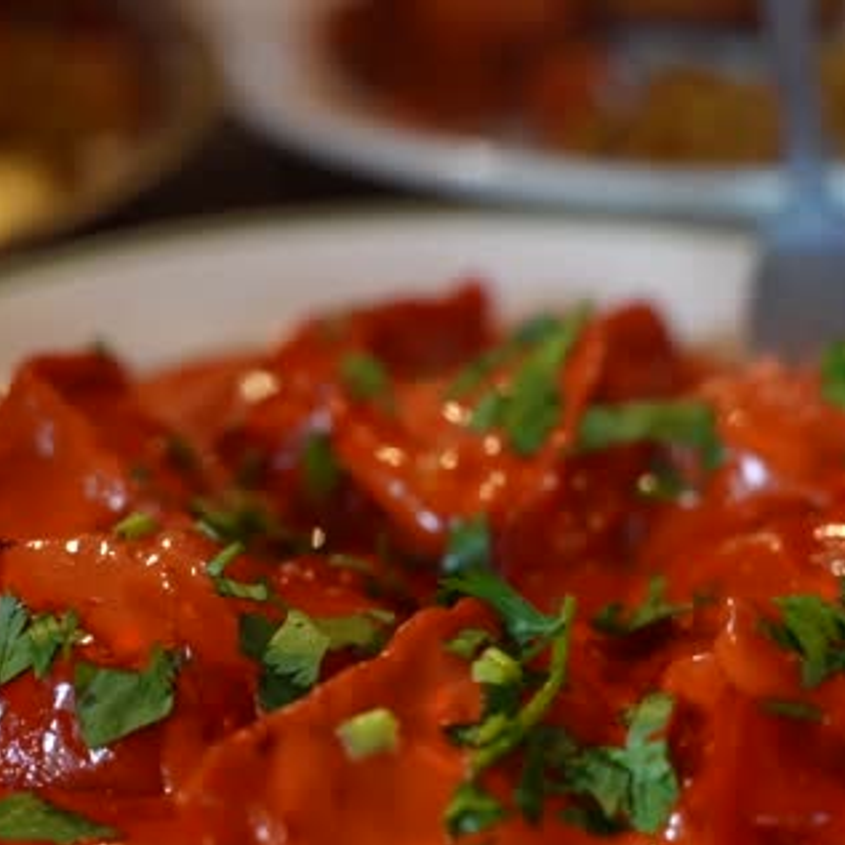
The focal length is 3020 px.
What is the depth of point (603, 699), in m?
0.419
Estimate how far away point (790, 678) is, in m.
0.415
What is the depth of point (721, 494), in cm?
48.5
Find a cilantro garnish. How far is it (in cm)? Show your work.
Position in the image: (305, 649)
Opposite edges: (257, 662), (393, 619)
Apparent span = √((393 - 257)² + (662 - 619)²) = 143 px
Real span ≈ 2.0 cm
Depth = focal length · real span / apparent span = 3020 · 2.0 / 143 = 42.2 cm
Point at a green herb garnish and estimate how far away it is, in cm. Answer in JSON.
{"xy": [3, 649], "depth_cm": 42.6}
